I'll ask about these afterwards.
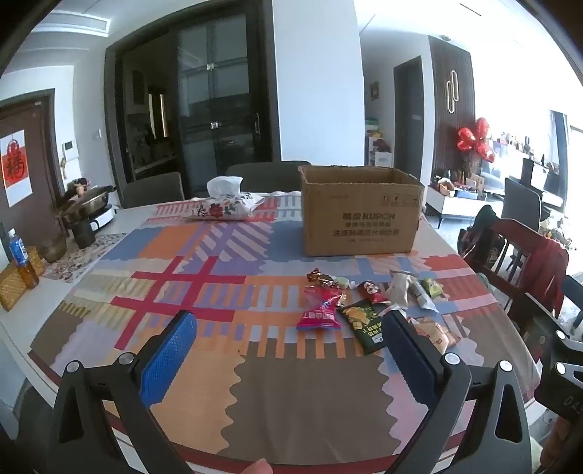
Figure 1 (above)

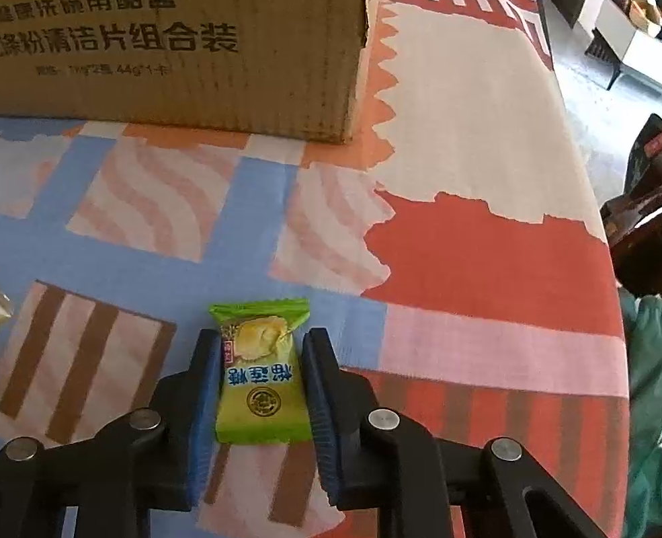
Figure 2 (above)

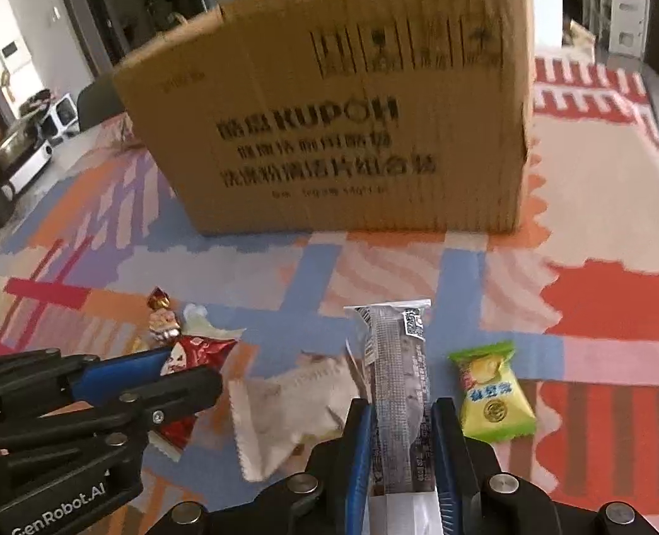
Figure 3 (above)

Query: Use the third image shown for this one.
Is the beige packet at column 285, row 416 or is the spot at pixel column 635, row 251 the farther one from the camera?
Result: the spot at pixel column 635, row 251
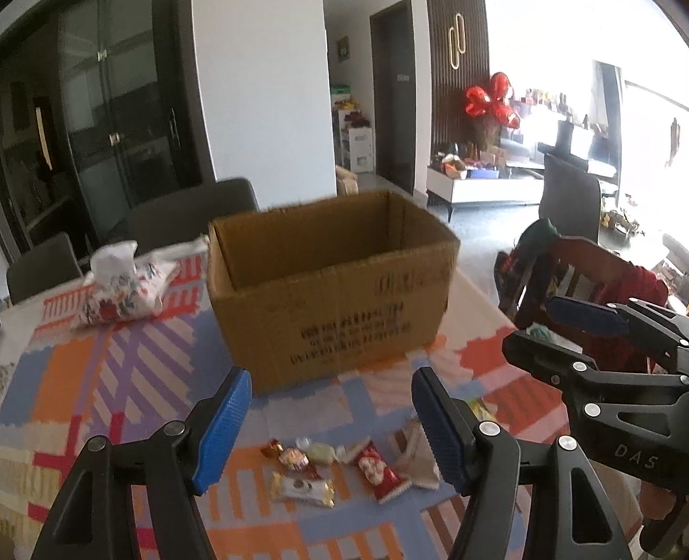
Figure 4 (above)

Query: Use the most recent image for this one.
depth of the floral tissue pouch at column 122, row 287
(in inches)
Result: roughly 15.1 inches
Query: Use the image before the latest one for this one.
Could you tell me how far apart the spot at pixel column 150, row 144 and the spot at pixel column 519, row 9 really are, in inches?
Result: roughly 8.7 inches
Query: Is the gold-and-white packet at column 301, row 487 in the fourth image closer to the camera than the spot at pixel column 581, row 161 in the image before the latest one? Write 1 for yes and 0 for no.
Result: 1
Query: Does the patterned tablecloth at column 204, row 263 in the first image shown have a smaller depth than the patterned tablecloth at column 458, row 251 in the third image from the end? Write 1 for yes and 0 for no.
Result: 0
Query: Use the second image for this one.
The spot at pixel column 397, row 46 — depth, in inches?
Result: roughly 8.9 inches
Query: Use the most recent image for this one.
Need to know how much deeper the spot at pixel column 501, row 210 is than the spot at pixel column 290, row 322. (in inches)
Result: roughly 91.4 inches
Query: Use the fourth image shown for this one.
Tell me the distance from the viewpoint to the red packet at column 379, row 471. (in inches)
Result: roughly 8.3 inches
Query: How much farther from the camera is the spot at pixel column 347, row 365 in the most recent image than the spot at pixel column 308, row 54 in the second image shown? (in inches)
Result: 7.1 inches
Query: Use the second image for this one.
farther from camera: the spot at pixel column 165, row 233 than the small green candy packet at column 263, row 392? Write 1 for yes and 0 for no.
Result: 1
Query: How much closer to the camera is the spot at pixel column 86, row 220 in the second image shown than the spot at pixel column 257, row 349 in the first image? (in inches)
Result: 4.7 inches
